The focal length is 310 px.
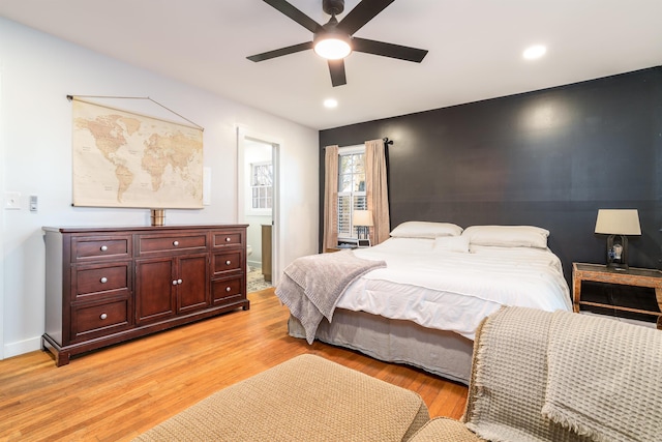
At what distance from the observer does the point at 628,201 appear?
310 centimetres

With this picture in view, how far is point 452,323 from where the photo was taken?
1909 millimetres

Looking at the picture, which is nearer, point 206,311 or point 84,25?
point 84,25

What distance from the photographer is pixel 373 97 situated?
384 centimetres

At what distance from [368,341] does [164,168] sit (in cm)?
262

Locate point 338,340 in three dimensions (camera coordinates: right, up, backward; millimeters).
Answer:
(64, -979, -2551)

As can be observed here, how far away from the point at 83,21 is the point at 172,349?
102 inches

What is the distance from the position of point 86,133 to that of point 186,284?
1583mm

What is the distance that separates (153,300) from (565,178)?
4354 mm

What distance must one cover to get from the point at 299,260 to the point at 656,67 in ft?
12.7

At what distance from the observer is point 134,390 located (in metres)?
1.93

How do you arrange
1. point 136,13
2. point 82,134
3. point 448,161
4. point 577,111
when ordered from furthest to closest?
point 448,161, point 577,111, point 82,134, point 136,13

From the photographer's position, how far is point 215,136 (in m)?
3.72

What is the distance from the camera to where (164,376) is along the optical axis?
2.10 m

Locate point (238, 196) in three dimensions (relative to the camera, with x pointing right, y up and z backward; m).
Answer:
(-1.18, 0.32, -3.94)

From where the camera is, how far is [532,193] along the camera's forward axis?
3594mm

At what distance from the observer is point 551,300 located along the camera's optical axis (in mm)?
1793

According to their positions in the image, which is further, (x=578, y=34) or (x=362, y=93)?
(x=362, y=93)

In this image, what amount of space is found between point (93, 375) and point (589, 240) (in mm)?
4594

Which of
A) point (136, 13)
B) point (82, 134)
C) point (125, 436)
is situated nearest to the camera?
point (125, 436)

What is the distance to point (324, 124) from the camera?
5.04 meters

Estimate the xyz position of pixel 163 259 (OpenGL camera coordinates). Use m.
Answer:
(-1.51, -0.35, -2.81)

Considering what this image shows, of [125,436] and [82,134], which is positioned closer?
[125,436]
